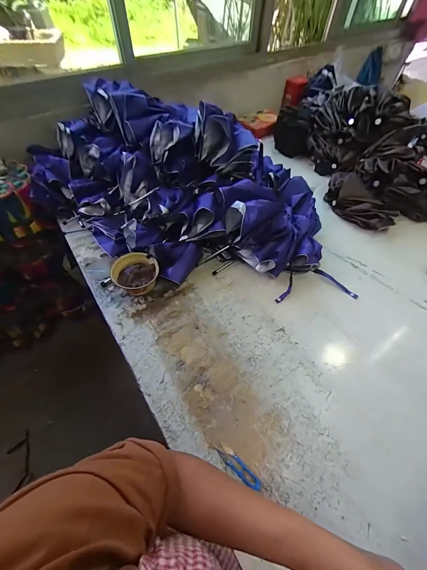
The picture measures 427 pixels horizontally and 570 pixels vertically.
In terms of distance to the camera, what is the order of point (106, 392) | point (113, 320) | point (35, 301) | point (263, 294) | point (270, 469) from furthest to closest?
point (106, 392) → point (35, 301) → point (263, 294) → point (113, 320) → point (270, 469)

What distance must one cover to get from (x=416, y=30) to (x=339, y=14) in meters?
0.858

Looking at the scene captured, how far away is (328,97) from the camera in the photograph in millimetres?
1278

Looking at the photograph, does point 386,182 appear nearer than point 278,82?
Yes

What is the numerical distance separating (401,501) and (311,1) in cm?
283.3

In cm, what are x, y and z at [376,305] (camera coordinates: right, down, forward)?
(52.3, 6.6, 78.9)

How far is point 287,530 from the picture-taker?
28.3 centimetres

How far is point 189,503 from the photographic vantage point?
28.7 centimetres

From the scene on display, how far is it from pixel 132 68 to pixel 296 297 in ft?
3.729

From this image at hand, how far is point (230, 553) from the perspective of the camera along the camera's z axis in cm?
37.1

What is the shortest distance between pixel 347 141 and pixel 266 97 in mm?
714

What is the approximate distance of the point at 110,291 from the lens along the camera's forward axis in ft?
2.575

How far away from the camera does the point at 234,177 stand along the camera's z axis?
85.9 cm

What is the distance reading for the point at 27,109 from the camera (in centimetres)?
106.0

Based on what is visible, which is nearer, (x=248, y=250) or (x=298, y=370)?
(x=298, y=370)

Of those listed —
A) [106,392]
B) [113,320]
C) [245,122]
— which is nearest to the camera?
[113,320]

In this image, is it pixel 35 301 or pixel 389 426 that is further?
pixel 35 301

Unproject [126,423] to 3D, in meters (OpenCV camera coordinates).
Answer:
(-0.587, 0.928, 1.652)

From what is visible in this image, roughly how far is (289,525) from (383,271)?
843mm

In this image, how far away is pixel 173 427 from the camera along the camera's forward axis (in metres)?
0.571

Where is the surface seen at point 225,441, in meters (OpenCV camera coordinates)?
(0.026, 0.353, 0.556)

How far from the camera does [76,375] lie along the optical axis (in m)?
1.462

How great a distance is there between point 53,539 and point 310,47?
2.166 metres
